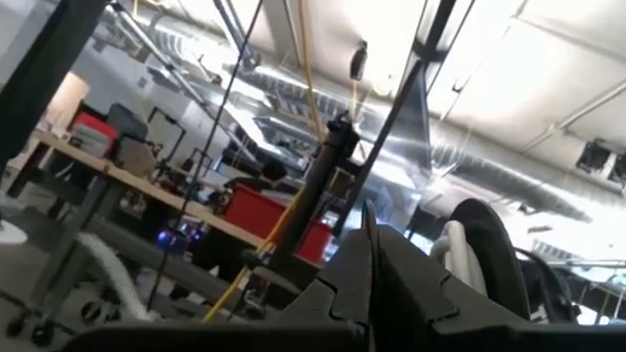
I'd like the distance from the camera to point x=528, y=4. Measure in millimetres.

Estimated at 2666 millimetres.

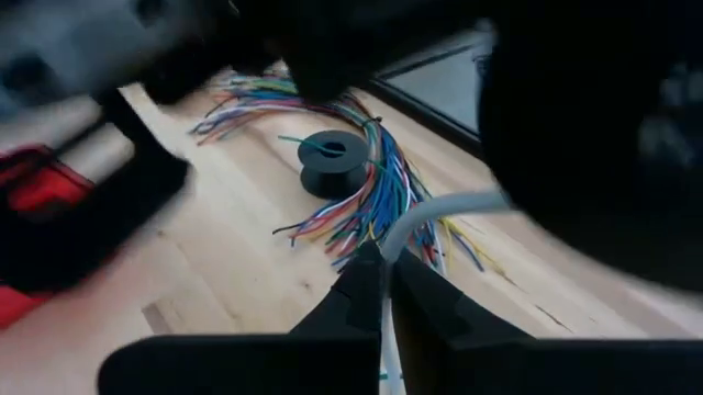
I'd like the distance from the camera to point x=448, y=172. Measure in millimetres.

Estimated at 391 millimetres.

